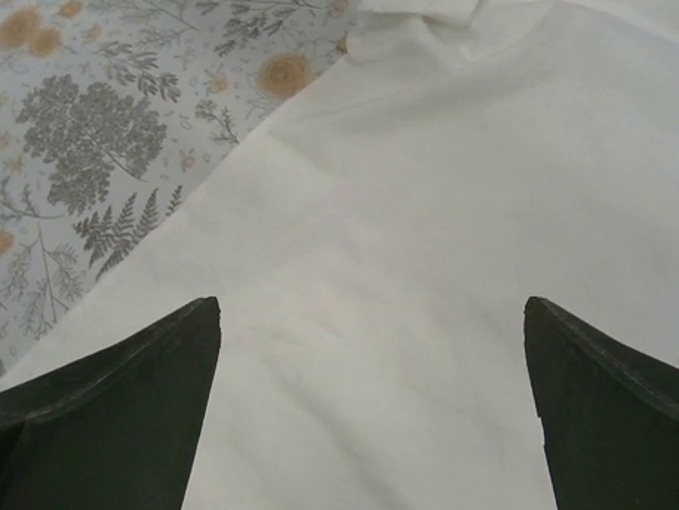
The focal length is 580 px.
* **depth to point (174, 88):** 18.0 inches
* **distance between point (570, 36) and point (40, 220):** 15.8 inches
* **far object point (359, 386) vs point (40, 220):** point (40, 220)
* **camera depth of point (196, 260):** 15.6 inches
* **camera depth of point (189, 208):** 16.2 inches
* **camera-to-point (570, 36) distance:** 14.3 inches
